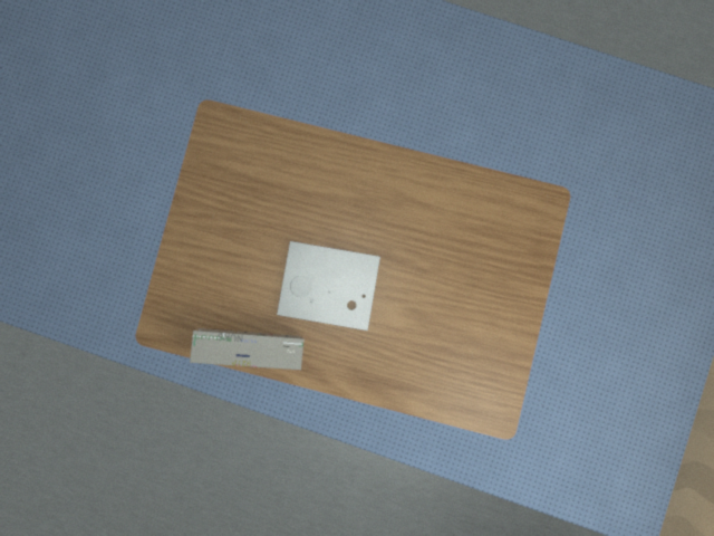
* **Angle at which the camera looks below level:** 87°
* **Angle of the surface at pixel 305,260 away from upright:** 90°
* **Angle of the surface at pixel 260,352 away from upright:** 79°
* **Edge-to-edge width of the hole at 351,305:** 17 millimetres
